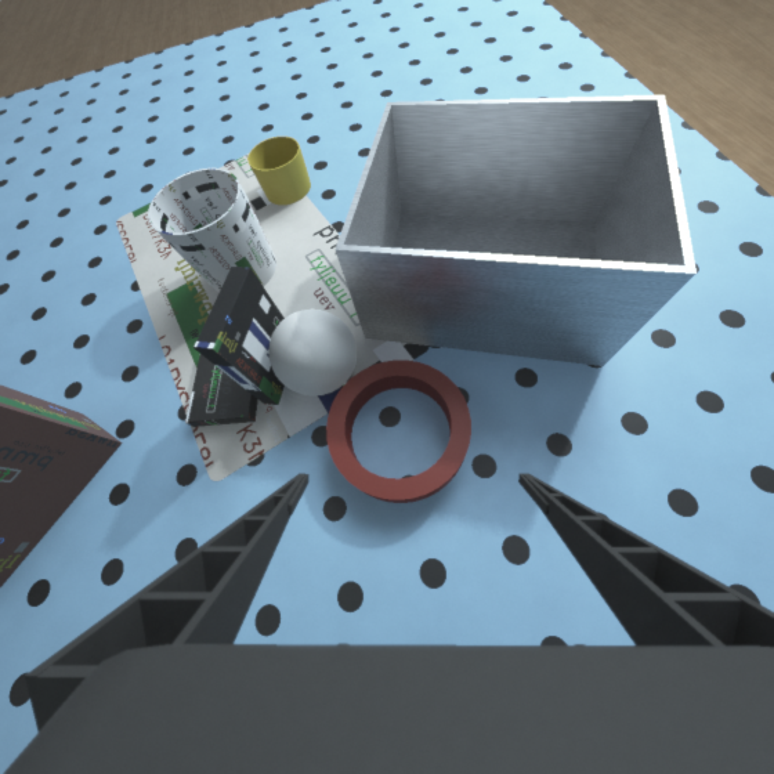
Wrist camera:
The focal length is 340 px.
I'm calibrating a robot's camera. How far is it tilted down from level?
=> Approx. 65 deg.
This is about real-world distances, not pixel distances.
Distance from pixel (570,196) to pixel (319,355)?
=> Approx. 26.5 centimeters.
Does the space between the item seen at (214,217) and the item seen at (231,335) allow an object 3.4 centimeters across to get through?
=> Yes.
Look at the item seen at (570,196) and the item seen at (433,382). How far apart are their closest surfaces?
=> Approx. 2.9 centimeters.
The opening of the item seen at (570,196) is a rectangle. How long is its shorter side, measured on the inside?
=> Approx. 14.7 centimeters.
